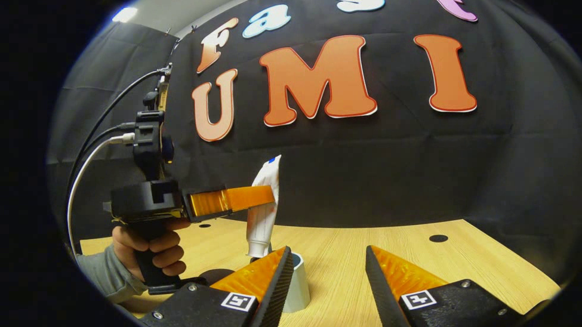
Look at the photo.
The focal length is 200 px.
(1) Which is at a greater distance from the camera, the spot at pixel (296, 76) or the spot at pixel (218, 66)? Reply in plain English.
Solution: Comparing the spot at pixel (218, 66) and the spot at pixel (296, 76), the more distant object is the spot at pixel (218, 66).
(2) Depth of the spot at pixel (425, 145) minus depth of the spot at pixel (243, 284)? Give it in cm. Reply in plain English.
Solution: Taking the spot at pixel (243, 284) as the reference, the spot at pixel (425, 145) is farther away by 36.0 cm.
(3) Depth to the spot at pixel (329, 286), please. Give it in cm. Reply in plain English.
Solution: The scene depth at the spot at pixel (329, 286) is 26.0 cm.
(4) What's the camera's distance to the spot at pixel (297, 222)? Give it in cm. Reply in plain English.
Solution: From the lens, the spot at pixel (297, 222) is about 69.1 cm away.
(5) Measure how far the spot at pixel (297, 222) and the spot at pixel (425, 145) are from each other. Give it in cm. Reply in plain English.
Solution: The segment joining the spot at pixel (297, 222) and the spot at pixel (425, 145) has a length of 53.5 cm.
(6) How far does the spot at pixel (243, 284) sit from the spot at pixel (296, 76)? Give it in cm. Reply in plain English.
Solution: The 3D distance between the spot at pixel (296, 76) and the spot at pixel (243, 284) comes to 64.6 cm.
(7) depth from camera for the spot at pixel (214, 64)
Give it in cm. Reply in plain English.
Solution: The image puts the spot at pixel (214, 64) at a depth of 76.5 cm.
